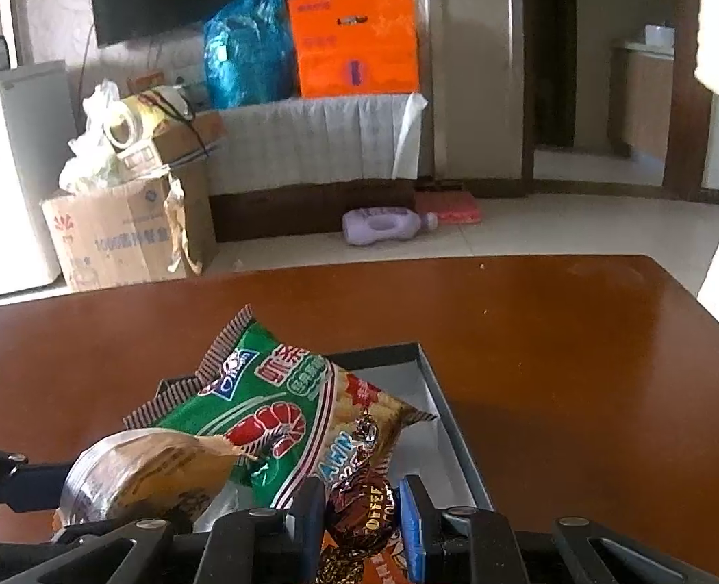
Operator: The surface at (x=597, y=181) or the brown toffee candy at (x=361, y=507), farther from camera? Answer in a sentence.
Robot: It would be the surface at (x=597, y=181).
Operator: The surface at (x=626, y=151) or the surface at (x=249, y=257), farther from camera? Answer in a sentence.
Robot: It would be the surface at (x=626, y=151).
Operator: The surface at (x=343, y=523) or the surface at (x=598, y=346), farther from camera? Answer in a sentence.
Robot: It would be the surface at (x=598, y=346).
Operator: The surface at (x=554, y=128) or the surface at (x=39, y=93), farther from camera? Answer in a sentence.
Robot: It would be the surface at (x=554, y=128).
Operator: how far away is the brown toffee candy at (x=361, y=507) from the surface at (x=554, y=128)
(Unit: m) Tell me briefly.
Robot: approx 3.5 m
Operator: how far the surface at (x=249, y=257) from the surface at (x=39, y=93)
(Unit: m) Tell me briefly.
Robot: Straight line: 1.2 m.
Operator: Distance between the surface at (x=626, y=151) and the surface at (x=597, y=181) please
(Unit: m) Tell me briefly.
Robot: Around 1.0 m, point to point.
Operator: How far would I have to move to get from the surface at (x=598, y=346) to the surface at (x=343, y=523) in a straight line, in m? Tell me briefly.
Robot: Best guess: 0.3 m.
